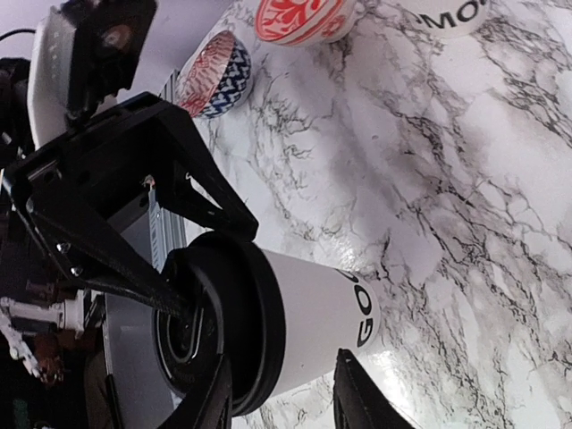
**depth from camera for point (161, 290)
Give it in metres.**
Its depth is about 0.112 metres.

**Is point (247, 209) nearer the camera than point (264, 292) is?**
no

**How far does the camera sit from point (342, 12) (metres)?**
It's 0.208 metres away.

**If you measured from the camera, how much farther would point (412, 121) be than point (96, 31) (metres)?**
Depth difference is 0.115 metres.

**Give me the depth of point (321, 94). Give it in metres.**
It's 0.264 metres away.

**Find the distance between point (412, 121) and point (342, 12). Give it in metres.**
0.106 metres or so.

